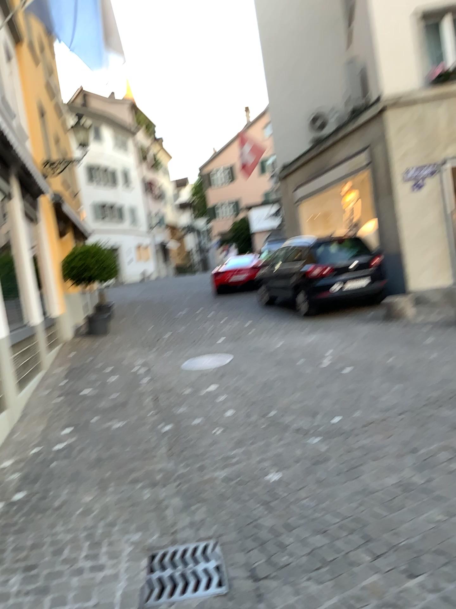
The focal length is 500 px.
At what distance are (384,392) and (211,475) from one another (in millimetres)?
2143

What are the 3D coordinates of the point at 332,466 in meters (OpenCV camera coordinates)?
(0.71, 1.13, 3.39)

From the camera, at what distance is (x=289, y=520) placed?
108 inches

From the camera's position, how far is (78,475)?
373 centimetres

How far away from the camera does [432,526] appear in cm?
255

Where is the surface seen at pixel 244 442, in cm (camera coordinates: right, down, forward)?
(14, 116, 404)

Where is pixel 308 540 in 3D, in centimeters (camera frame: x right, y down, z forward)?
(41, 122, 254)

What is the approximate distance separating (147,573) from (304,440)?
5.83 feet

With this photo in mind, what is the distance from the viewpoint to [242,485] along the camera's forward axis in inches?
129

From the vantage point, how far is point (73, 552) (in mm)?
2713

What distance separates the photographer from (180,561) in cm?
256

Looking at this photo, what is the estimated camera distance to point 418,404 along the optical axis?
4406mm

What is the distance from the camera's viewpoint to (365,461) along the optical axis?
3402 millimetres

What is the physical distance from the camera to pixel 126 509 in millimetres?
3156
